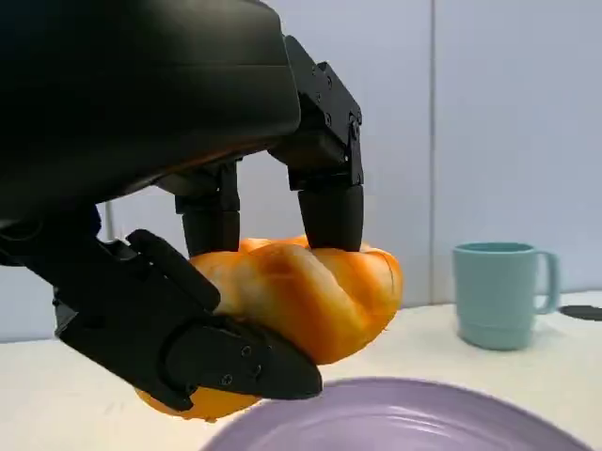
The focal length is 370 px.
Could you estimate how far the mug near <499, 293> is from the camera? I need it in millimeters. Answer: 319
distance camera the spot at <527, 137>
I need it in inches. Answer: 16.6
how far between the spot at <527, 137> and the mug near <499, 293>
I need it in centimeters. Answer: 20.9
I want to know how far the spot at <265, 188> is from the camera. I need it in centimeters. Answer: 41.1
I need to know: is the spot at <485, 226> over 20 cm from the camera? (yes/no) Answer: yes
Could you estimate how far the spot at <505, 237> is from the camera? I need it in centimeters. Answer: 45.3
